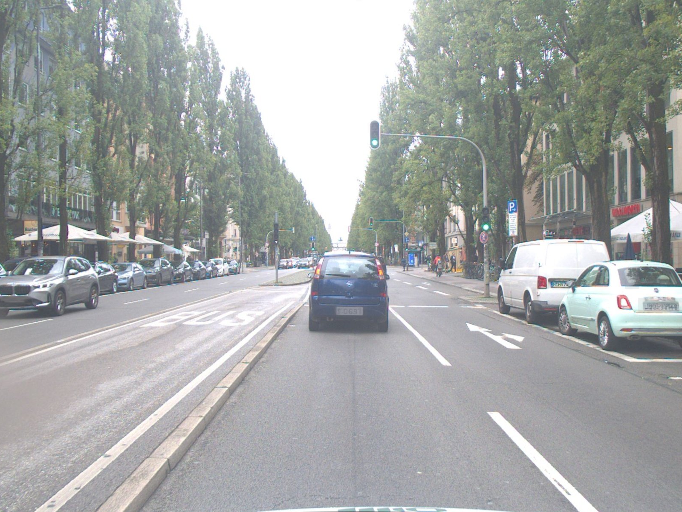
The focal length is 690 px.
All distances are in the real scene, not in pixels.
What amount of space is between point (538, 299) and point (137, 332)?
8978 millimetres

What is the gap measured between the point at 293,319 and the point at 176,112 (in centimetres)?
4893

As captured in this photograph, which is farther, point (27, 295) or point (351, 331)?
point (27, 295)

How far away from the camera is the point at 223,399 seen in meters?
6.94

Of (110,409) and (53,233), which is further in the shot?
(53,233)

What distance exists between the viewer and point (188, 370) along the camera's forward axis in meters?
8.75

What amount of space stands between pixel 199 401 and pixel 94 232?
4651cm

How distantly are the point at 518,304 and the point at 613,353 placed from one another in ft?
20.7

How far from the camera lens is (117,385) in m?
7.59

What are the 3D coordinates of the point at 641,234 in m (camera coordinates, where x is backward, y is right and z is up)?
(-24.19, 10.67, 0.71)

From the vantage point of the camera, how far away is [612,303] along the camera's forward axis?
11.7 m

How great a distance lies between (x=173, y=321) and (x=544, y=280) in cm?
842

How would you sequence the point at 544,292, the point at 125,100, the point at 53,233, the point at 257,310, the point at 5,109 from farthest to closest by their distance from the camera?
the point at 125,100
the point at 53,233
the point at 5,109
the point at 257,310
the point at 544,292

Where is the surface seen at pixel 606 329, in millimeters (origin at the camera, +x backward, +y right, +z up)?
(-11866, 4620, -1211)

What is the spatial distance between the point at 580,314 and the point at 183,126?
174ft

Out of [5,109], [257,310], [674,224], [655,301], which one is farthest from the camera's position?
[5,109]

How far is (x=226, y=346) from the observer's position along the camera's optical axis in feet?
36.0

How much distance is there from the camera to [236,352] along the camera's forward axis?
33.8 feet

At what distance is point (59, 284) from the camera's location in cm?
1979

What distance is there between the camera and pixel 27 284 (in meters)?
19.3

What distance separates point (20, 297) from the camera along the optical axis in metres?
19.2

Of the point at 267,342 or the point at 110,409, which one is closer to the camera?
the point at 110,409

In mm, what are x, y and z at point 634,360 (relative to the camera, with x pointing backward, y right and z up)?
(-10595, 4553, -1540)
